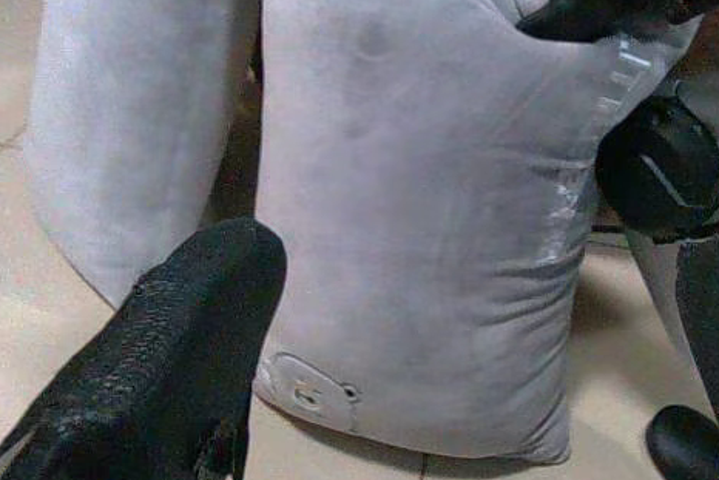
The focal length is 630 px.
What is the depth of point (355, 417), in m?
0.484
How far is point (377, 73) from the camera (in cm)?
36.7
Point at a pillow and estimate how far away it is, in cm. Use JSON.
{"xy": [148, 28], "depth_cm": 47.6}
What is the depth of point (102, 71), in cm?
49.4
